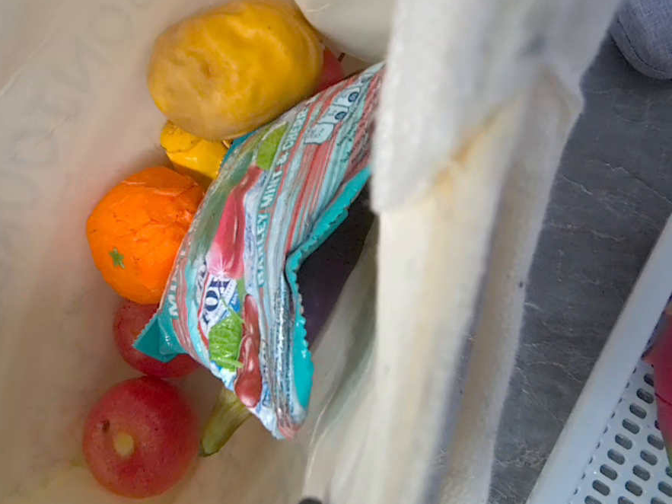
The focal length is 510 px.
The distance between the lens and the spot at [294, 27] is 23.5 cm.
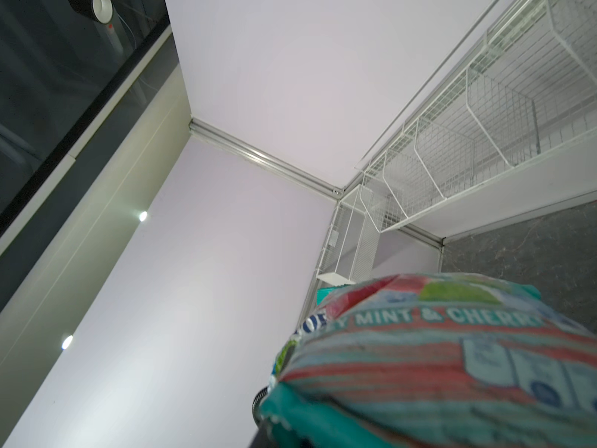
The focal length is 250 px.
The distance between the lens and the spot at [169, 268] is 71.4 cm.
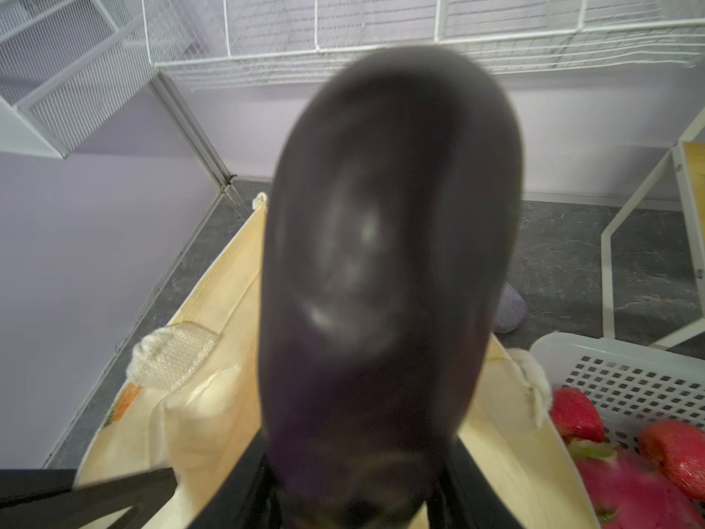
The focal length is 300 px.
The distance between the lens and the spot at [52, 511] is 13.4 cm.
